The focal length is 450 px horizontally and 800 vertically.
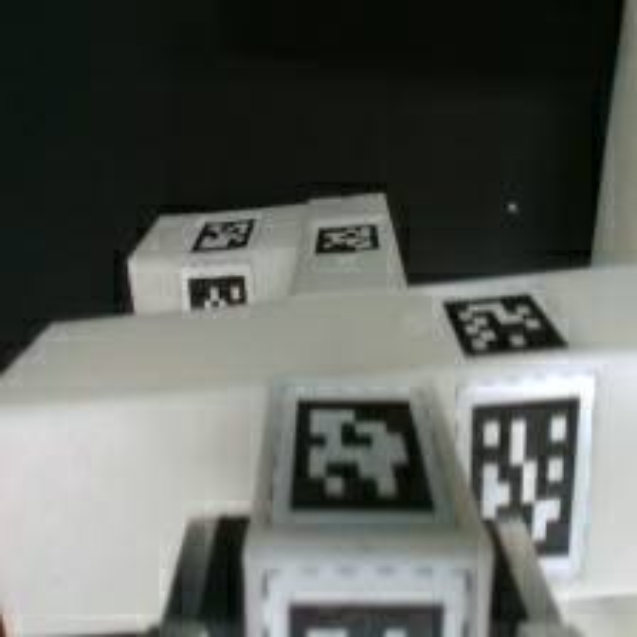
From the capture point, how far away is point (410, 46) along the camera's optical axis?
16.6 centimetres

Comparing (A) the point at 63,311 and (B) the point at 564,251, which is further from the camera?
(A) the point at 63,311

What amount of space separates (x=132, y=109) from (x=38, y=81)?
3.8cm

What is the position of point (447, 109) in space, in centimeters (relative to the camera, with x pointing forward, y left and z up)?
(16.9, -4.7, 4.3)

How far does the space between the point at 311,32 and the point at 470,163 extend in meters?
0.07

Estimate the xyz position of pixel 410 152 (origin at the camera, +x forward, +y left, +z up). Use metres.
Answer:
(0.172, -0.034, 0.035)

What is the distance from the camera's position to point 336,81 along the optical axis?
17.0 cm

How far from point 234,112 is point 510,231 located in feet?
0.36

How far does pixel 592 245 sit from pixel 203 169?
6.03 inches

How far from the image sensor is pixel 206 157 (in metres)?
0.18

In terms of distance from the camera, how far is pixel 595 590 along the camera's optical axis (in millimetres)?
93

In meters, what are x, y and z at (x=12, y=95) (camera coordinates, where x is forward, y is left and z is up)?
(0.180, 0.124, 0.049)

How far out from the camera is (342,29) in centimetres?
16.7

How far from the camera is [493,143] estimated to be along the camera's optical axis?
0.17 m

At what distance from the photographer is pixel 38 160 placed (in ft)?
0.60

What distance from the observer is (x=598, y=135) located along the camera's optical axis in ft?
0.55

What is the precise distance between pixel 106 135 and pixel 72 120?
1.4cm

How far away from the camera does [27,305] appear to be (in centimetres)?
19.6

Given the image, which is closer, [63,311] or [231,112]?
[231,112]

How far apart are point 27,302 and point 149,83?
8.0 cm

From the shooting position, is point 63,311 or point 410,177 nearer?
point 410,177
